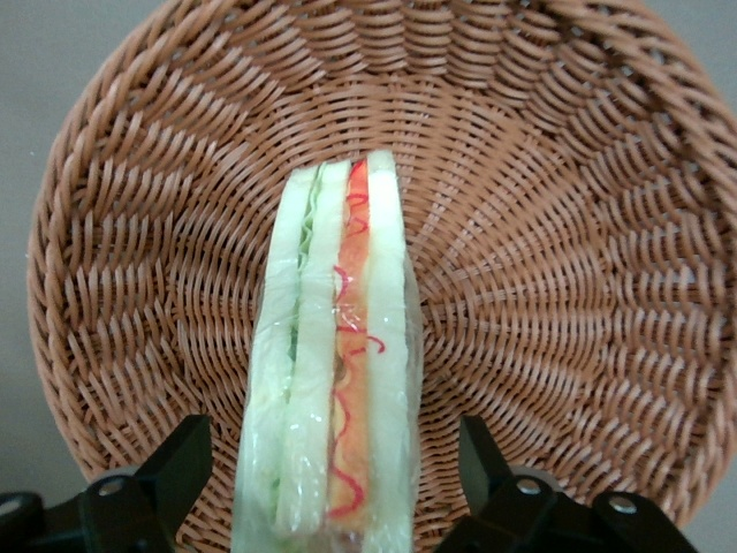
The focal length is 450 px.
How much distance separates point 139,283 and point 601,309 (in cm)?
21.9

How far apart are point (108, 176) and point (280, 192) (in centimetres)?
7.1

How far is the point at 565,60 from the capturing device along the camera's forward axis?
0.543 ft

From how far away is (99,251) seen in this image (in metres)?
0.192

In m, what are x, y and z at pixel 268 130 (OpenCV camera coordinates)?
(-0.047, -0.070, 0.206)

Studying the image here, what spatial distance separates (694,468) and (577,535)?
117 mm

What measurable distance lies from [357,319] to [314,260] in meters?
0.028

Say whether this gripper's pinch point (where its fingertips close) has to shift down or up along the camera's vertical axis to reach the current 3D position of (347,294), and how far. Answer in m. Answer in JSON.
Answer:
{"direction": "up", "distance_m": 0.049}

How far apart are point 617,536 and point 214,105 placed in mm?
199

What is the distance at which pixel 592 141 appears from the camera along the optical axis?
0.612 feet

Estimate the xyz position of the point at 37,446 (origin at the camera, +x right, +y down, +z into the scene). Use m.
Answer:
(-0.193, 0.094, 0.256)

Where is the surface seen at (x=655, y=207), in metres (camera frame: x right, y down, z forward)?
(0.115, -0.030, 0.180)

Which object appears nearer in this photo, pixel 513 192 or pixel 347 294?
pixel 347 294

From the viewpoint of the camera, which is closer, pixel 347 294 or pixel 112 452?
pixel 347 294

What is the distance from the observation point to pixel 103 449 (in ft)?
0.654

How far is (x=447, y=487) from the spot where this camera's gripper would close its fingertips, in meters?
0.101

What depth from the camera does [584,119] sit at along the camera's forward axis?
18.0 cm

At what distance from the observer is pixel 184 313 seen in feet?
0.734

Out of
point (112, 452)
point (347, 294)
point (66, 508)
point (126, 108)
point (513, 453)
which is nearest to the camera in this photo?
point (66, 508)

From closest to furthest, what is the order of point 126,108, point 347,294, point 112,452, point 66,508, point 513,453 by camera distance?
point 66,508 < point 347,294 < point 126,108 < point 112,452 < point 513,453

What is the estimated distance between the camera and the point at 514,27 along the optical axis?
165mm

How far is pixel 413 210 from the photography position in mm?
209

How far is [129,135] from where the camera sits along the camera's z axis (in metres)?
0.176

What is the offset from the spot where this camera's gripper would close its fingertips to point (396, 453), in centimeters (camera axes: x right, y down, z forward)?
(1.9, -0.5, -4.0)

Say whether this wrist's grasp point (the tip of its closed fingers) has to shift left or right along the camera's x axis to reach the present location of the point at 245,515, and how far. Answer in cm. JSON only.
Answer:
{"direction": "left", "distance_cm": 2.1}

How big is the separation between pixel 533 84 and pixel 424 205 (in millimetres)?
67

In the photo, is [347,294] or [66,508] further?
[347,294]
